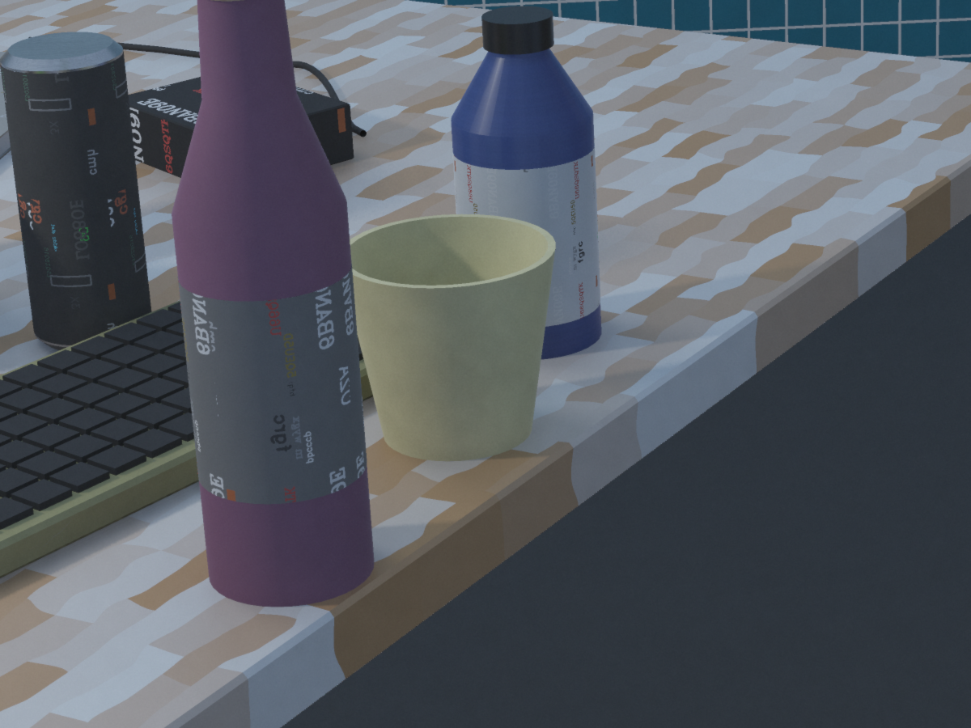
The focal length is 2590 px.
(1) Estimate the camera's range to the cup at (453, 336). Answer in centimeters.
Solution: 98.9
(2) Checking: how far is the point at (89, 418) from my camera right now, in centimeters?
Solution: 103.5
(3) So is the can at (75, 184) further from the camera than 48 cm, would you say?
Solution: yep
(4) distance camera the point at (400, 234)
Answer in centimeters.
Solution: 105.1
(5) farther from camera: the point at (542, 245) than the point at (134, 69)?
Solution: nope
